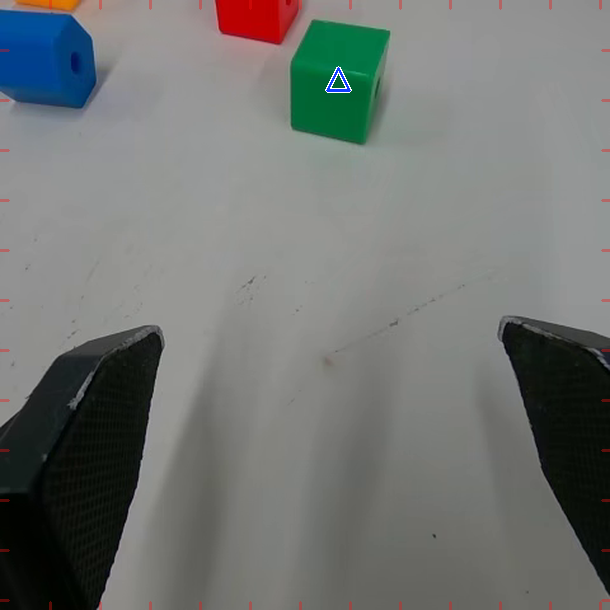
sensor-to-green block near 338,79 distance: 165 mm.
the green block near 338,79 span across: 30 mm.
